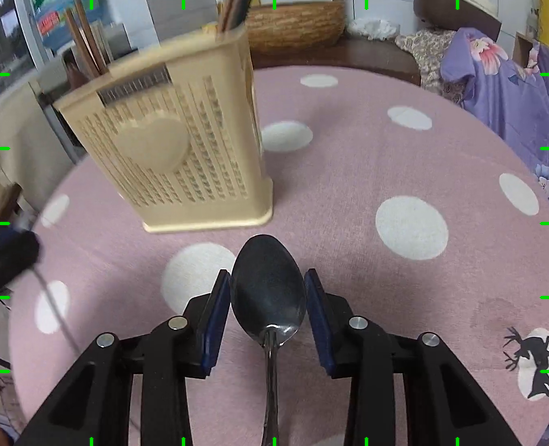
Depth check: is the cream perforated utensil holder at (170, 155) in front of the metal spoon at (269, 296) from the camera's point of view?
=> No.
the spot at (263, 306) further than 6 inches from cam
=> No.
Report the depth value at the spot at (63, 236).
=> 10 inches.
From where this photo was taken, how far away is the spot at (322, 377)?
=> 5 inches.
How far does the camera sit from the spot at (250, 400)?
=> 5 inches.
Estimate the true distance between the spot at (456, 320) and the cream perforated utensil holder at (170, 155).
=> 9 inches.
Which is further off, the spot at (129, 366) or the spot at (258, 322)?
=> The spot at (258, 322).
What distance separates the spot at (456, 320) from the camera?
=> 5 inches.
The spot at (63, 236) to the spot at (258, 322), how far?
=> 12 inches.
